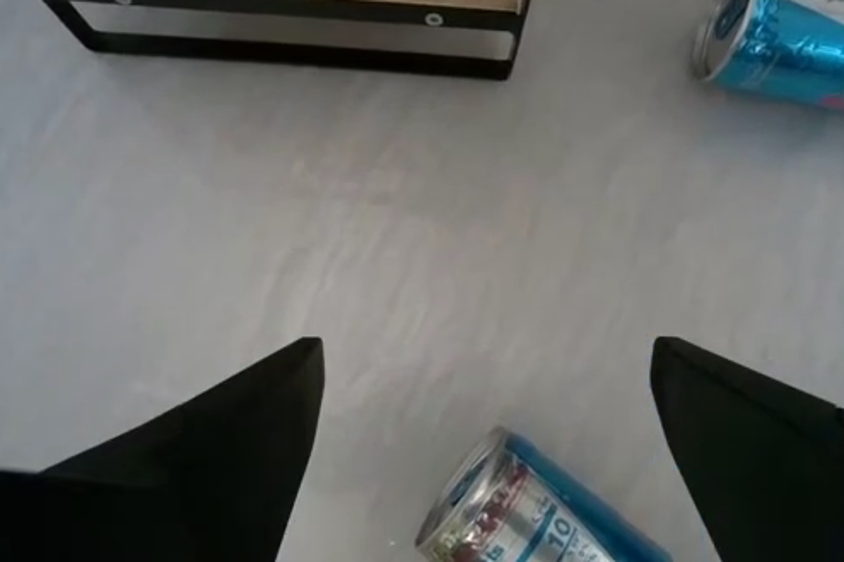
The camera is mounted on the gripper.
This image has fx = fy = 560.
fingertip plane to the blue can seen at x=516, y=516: 3.6 cm.
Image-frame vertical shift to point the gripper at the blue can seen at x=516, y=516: Down.
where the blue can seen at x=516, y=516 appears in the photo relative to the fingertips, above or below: Below.
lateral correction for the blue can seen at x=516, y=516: Right.
